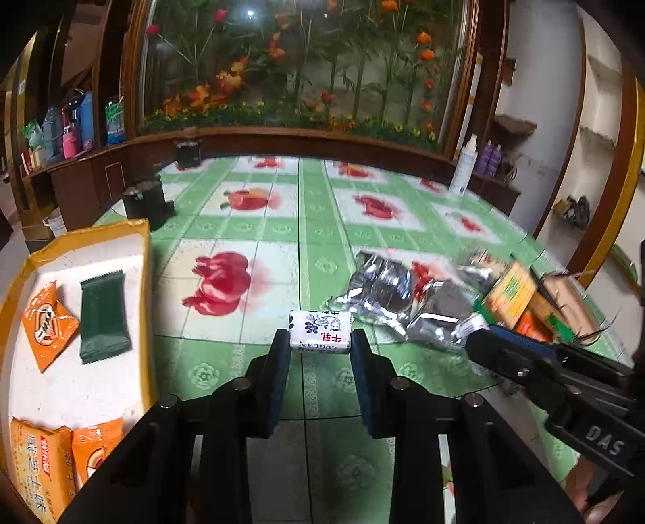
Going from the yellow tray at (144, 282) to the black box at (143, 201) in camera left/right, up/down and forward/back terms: 8.7 cm left, 9.2 cm up and 9.0 cm forward.
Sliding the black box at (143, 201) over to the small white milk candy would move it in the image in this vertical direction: down.
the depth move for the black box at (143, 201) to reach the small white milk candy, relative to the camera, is closer
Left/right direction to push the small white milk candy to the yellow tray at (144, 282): left.
